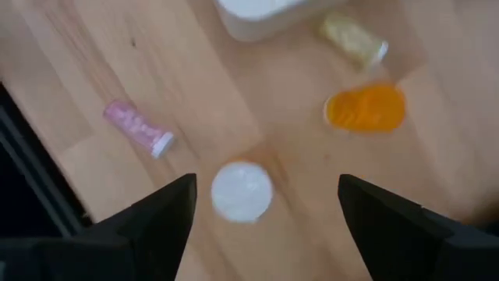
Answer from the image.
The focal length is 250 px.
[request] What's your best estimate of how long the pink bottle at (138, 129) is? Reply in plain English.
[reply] At full length, the pink bottle at (138, 129) measures close to 66 mm.
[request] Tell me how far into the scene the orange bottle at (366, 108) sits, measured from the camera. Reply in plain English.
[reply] The range from the camera to the orange bottle at (366, 108) is 199 mm.
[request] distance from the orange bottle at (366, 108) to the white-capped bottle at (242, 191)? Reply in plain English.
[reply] The orange bottle at (366, 108) and the white-capped bottle at (242, 191) sit about 116 mm from each other.
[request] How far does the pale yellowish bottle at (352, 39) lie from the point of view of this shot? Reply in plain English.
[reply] From the lens, the pale yellowish bottle at (352, 39) is about 240 mm away.
